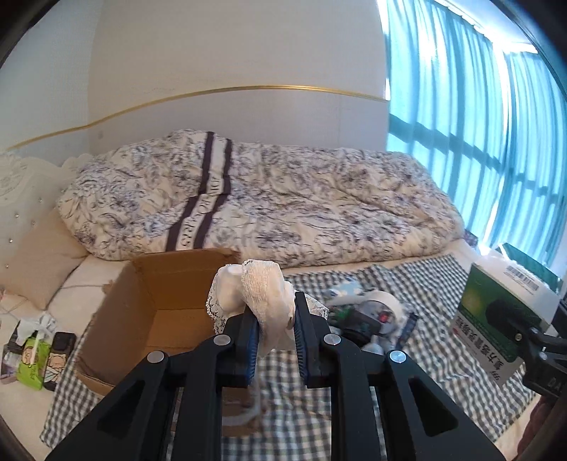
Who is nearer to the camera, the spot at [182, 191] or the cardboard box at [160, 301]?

the cardboard box at [160, 301]

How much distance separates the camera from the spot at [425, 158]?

125 centimeters

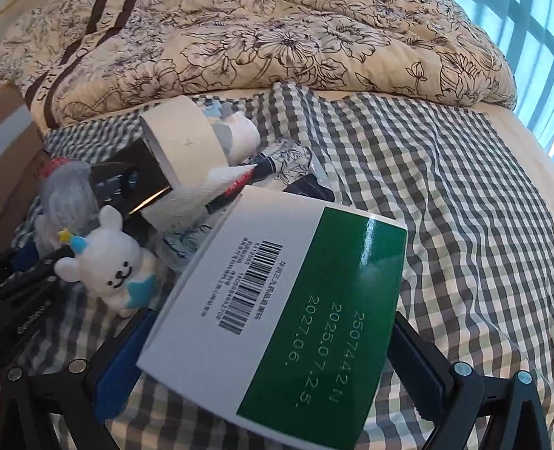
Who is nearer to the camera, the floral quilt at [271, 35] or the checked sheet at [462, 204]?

the checked sheet

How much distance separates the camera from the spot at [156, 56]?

32 centimeters

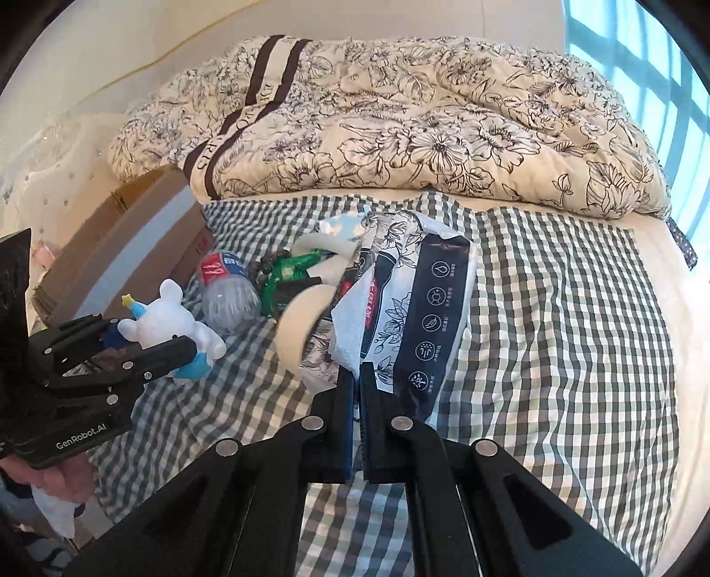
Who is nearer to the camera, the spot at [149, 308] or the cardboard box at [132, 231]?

the spot at [149, 308]

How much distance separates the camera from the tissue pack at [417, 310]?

14 centimeters

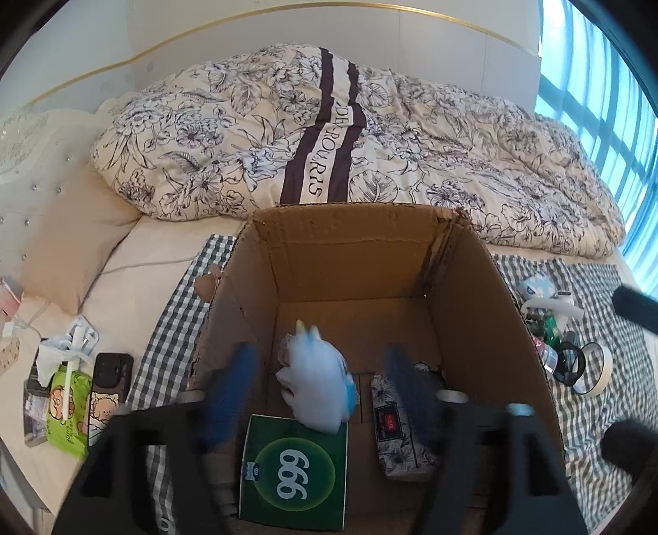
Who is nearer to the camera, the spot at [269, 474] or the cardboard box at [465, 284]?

the spot at [269, 474]

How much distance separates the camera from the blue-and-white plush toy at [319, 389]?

16 centimeters

